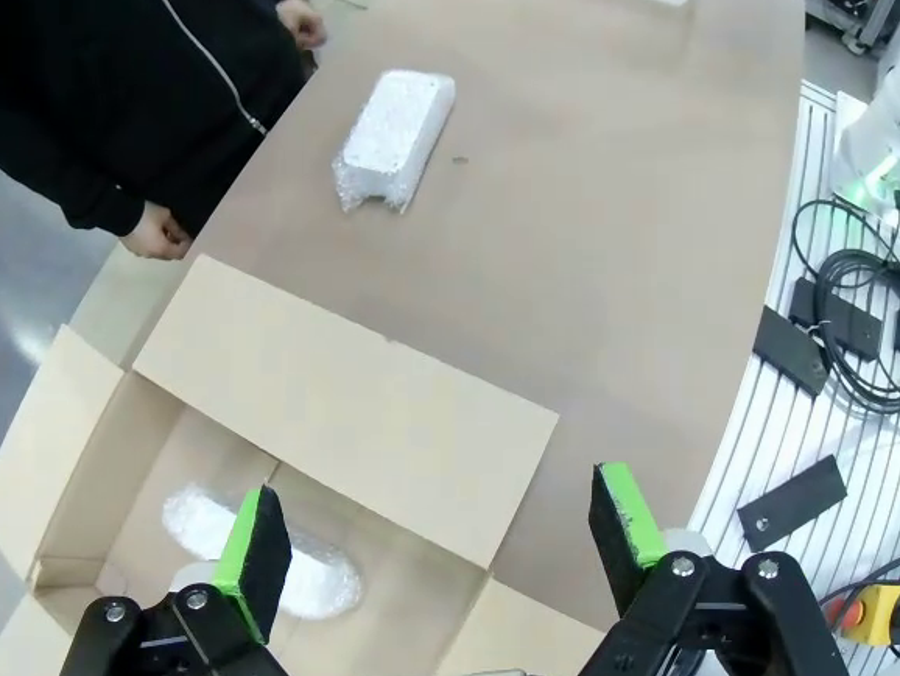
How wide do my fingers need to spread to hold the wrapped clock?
Approx. 9 cm
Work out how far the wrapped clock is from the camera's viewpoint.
Approx. 56 cm
